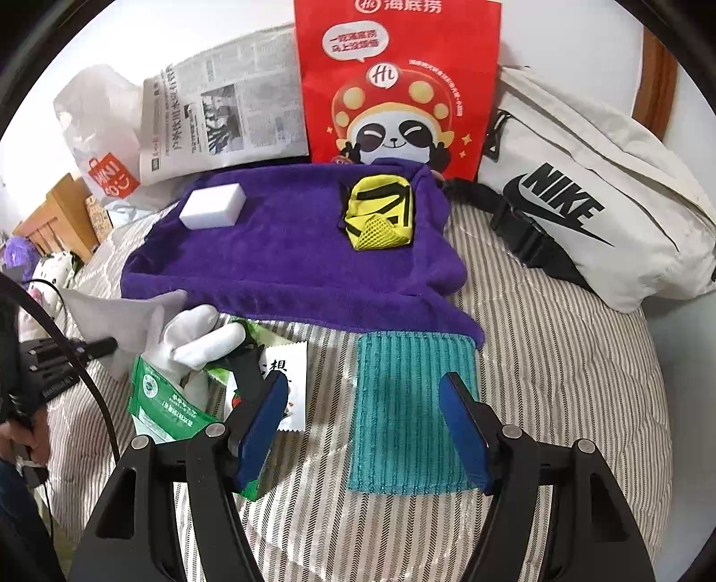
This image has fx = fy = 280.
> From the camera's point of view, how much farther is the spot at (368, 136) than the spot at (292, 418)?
Around 13.8 cm
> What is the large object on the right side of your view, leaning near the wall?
A cream Nike bag
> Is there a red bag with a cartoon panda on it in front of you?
Yes, there is.
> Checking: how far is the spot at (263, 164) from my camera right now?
Around 34.1 cm
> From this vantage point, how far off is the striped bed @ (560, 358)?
Around 19.8 cm
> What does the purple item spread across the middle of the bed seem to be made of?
It seems to be made of soft, fuzzy fabric.
